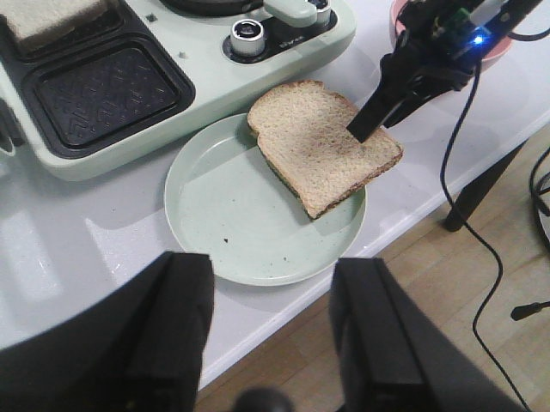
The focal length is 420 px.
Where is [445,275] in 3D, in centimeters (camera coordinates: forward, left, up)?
(118.7, -47.6, -24.7)

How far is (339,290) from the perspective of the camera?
0.106 metres

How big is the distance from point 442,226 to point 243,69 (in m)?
1.028

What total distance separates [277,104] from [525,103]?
28.8 centimetres

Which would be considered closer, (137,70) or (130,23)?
(137,70)

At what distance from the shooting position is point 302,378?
1.047 metres

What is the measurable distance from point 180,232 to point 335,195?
0.141 m

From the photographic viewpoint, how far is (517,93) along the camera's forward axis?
19.25 inches

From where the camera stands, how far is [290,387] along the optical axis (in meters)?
1.036

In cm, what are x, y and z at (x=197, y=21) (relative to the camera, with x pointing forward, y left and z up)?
(44.5, 8.2, 17.4)

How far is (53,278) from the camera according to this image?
0.357 m

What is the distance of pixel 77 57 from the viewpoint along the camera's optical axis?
0.413 meters

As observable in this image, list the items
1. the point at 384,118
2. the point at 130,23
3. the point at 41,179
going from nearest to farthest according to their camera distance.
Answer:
the point at 384,118 → the point at 41,179 → the point at 130,23

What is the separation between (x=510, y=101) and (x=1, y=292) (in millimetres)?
540

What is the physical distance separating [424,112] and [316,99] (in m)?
0.130

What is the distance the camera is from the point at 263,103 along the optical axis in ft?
1.385

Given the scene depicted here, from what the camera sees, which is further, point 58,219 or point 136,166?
point 136,166

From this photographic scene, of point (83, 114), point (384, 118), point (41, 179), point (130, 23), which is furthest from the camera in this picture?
point (130, 23)

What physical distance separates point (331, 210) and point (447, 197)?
11.7cm

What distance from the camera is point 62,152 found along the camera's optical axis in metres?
0.353

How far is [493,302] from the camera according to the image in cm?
115.5

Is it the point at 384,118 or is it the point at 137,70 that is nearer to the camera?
the point at 384,118

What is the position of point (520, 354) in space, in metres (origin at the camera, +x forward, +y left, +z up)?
(1.090, -0.628, -0.429)
